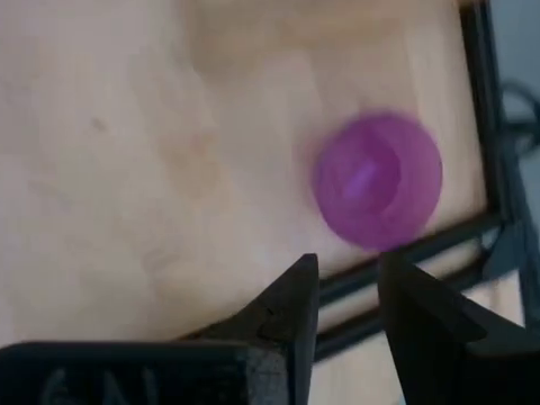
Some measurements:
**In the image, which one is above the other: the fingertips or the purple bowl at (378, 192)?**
The purple bowl at (378, 192).

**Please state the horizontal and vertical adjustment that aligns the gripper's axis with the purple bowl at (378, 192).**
5.4 cm to the right, 5.7 cm down.

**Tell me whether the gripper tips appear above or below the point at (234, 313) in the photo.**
Above.

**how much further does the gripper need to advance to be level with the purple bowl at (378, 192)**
23.9 cm.

